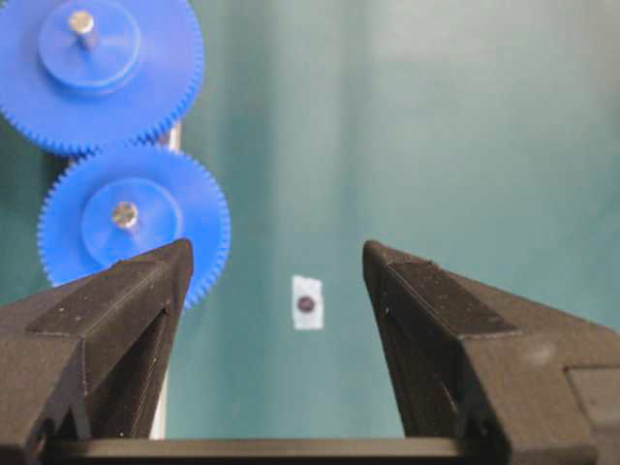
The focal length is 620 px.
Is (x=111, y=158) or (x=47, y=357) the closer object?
(x=47, y=357)

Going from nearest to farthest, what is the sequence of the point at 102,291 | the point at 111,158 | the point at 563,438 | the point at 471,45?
the point at 563,438 < the point at 102,291 < the point at 111,158 < the point at 471,45

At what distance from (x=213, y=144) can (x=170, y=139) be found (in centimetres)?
3.2

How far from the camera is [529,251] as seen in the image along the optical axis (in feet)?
1.265

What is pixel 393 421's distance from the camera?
1.115 feet

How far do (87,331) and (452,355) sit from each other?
59mm

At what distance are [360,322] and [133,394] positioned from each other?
246mm

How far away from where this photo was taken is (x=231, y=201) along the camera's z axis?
1.271ft

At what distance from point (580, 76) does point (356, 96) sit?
16.6 centimetres

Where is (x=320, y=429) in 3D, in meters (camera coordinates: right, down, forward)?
(0.012, 0.110, 0.336)

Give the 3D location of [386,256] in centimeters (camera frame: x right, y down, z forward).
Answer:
(2.0, 0.7, 14.4)

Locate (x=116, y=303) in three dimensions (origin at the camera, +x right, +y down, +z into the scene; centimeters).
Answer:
(-3.3, 1.4, 11.2)

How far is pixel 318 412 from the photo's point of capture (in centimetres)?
33.9

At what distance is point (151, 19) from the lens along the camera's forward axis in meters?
0.360

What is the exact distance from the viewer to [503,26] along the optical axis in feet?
1.486

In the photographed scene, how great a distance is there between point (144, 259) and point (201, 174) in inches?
7.76

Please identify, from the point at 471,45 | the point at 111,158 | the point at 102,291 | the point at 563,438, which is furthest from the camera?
the point at 471,45

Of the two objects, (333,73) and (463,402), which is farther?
(333,73)

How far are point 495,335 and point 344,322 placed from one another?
270 millimetres

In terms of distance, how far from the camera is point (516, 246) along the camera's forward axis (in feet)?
1.267

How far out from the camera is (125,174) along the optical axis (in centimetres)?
33.2

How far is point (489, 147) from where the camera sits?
1.358ft
